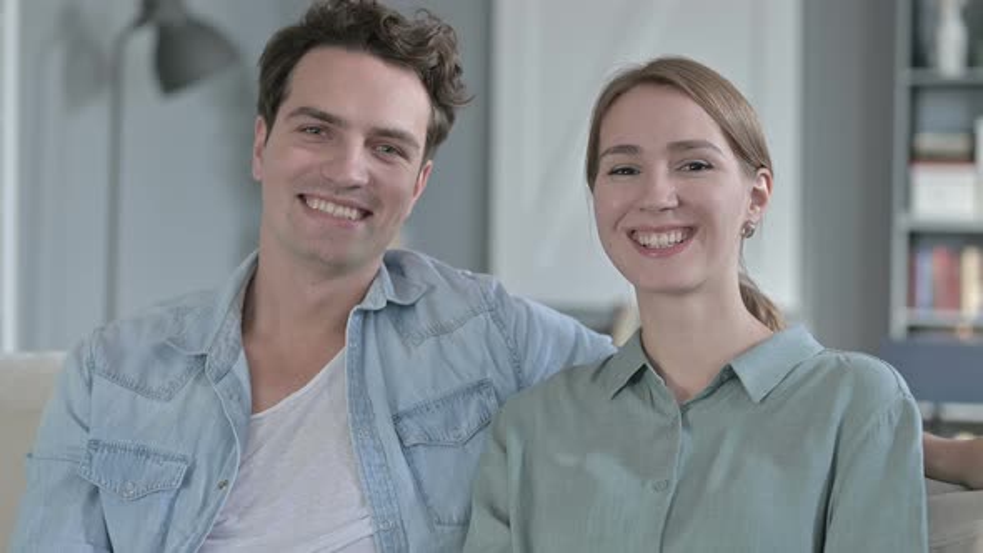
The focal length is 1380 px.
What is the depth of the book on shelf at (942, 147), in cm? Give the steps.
Endpoints: (910, 147), (974, 147)
Actual size ≈ 23.6 cm
Size in pixels = 974 − 910 = 64 px
Depth = focal length × actual size ÷ size in pixels = 1380 × 23.6 ÷ 64 = 508.9 cm
